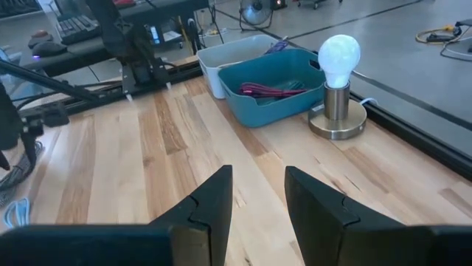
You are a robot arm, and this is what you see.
1. Camera view: the white bulb left or right of the gripper?
A: right
B: left
A: right
2. Teleop question: on the wrist feed, do I drive up or down to aim at the white bulb?
A: up
B: down
A: up
3. What's the range from the camera to the white bulb?
A: 337 mm
B: 233 mm
C: 161 mm
D: 486 mm
A: 337 mm
